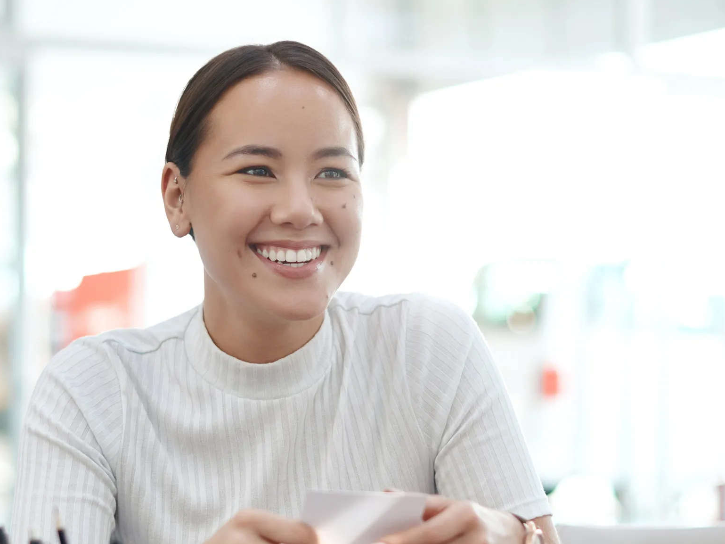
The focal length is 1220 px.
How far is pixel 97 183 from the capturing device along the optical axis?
19.2 feet

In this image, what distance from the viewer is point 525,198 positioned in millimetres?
6415

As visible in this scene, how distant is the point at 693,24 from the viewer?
6.69 meters

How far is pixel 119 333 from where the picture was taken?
5.19ft

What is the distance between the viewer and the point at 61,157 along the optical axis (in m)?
5.66

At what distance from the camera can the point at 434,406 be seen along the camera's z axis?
149 centimetres

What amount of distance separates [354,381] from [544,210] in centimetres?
504

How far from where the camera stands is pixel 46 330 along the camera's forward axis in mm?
5365

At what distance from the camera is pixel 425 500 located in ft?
3.41

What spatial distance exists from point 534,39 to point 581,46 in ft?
0.87

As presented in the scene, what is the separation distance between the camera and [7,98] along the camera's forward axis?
5110mm

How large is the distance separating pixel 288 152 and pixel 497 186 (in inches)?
197

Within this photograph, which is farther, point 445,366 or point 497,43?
point 497,43

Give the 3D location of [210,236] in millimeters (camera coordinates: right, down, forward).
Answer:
(-181, -42, 1453)

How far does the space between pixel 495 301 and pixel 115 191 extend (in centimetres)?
201

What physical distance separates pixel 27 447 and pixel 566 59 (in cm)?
535

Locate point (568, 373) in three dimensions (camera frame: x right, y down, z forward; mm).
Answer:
(1066, 527, 6490)

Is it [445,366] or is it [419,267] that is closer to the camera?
[445,366]

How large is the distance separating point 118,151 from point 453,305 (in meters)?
4.57

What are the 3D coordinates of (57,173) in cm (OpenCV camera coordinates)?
(-143, -46, 565)
